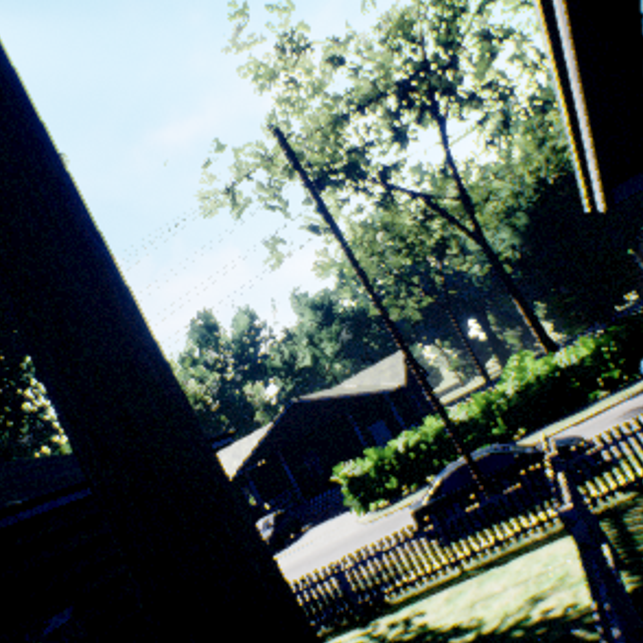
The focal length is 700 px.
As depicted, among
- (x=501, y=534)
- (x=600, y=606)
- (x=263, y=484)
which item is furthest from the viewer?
(x=263, y=484)

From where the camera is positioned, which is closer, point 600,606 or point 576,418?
point 600,606

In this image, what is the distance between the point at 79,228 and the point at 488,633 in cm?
994

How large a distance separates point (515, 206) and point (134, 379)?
68.1 m

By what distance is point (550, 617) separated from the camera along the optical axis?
11.0 m

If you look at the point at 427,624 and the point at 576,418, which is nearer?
the point at 427,624

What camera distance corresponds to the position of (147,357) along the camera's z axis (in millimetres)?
4364

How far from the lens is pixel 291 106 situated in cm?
3143

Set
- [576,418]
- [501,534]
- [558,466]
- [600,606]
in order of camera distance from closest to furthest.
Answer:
[600,606] < [558,466] < [501,534] < [576,418]

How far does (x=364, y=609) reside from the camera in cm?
1642

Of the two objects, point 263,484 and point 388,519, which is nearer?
point 388,519

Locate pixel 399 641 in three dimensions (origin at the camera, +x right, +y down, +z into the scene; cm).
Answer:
(134, 585, 1329)

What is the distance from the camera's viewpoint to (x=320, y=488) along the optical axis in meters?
47.2

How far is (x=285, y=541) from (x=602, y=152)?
1418 inches

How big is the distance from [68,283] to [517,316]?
7725 cm

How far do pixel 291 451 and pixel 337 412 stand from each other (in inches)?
294

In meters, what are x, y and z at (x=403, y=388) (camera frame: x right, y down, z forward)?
(5.11, 4.32, 46.85)

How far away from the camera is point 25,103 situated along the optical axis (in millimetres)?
4610

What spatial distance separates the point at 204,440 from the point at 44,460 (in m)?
5.87

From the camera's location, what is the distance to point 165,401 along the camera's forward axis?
4321 millimetres

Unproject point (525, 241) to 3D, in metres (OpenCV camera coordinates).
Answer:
(18.41, -7.42, 66.48)

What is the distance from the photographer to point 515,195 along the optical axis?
217 feet

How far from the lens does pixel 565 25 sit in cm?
434
